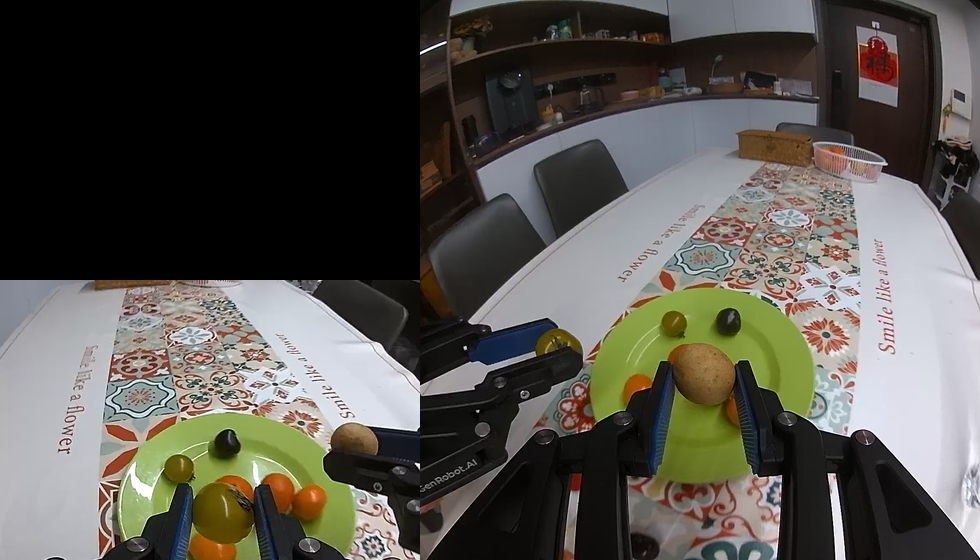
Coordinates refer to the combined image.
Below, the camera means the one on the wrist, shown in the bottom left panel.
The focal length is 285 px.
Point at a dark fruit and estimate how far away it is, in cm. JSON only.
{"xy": [224, 444], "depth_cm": 28.7}
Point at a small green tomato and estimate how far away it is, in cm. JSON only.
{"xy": [179, 467], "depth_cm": 25.8}
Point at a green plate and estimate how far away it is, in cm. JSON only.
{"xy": [143, 489], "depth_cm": 24.7}
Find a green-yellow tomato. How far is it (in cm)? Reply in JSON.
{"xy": [223, 511], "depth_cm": 11.0}
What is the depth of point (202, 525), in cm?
11.3
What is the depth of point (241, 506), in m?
0.12
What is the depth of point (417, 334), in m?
2.04
